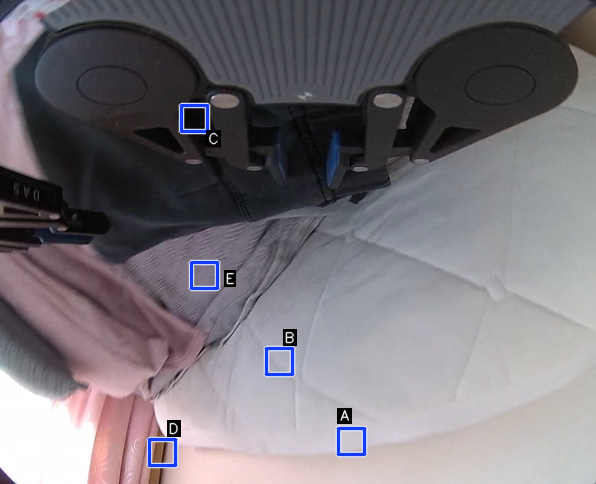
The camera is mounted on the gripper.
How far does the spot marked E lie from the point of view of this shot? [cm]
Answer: 39.5 cm from the camera.
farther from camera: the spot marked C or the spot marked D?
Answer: The spot marked D, I'd say.
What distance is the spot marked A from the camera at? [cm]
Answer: The camera is 28.2 cm from the spot marked A.
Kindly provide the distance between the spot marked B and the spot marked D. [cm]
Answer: It comes to 154.9 cm.
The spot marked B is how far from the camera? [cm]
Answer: Looks like 33.0 cm.
